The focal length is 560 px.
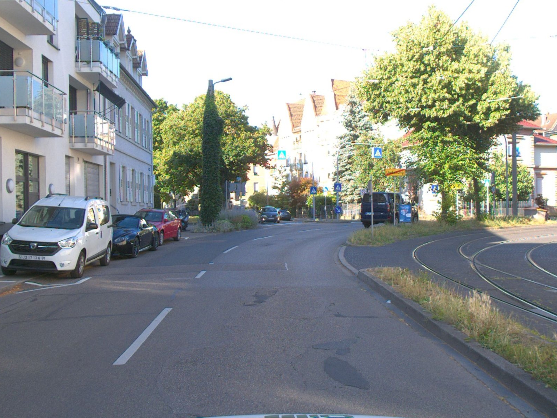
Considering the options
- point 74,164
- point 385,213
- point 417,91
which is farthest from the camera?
point 385,213

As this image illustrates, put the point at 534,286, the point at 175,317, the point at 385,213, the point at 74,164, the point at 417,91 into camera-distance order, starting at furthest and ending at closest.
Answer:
the point at 385,213
the point at 417,91
the point at 74,164
the point at 534,286
the point at 175,317

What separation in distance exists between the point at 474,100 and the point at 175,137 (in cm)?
3251

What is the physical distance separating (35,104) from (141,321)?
10.2m

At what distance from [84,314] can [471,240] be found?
17344 mm

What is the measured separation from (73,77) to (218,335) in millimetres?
18438

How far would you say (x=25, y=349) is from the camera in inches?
267

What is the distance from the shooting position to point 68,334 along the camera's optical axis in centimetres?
756

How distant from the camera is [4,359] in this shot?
6.46 m

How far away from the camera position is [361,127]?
63.8 meters

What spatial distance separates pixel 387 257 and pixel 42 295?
9551 mm

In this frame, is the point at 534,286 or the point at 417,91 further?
the point at 417,91

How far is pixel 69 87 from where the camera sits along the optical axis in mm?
23602

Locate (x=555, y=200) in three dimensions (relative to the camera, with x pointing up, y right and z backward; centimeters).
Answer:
(89, 2992, -6072)

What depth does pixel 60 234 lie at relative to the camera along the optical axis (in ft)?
42.1

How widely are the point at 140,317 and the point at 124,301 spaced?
1.72m

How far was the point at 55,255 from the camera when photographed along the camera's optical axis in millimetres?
12179

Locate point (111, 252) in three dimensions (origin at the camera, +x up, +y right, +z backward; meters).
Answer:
(-1.14, -4.64, -15.61)

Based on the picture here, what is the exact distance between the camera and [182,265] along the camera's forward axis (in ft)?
51.5

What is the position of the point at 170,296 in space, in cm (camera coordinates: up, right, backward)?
(-152, -198, -1030)

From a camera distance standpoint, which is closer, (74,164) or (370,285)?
(370,285)

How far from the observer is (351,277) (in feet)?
40.7

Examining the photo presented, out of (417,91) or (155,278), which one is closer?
(155,278)
